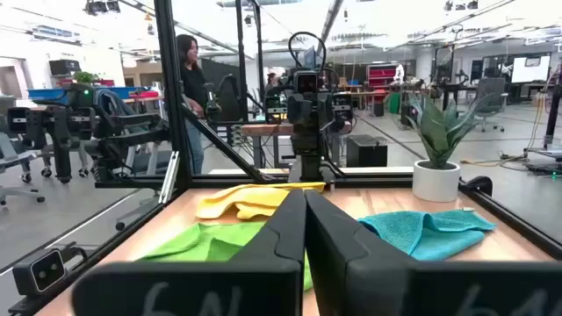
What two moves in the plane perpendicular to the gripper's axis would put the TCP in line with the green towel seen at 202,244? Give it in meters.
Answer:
Left: 0.151 m, down: 0.266 m.
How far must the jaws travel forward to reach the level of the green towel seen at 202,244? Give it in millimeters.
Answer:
327 mm.
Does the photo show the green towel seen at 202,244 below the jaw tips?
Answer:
Yes.
